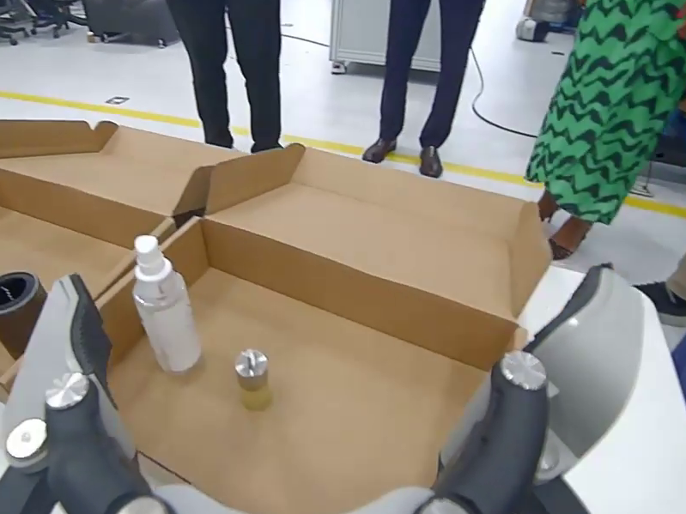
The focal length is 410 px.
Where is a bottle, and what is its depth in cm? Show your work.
Location: (169, 317)
Edge pixels: (138, 311), (188, 296)
Span in pixels = sqrt((188 - 138)^2 + (311 - 296)^2) = 52 px
Real span: about 3.8 cm
Depth = focal length * real span / span in pixels = 410 * 3.8 / 52 = 30.0 cm
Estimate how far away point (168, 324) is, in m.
0.321
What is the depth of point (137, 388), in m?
0.352
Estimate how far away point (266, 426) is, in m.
0.330
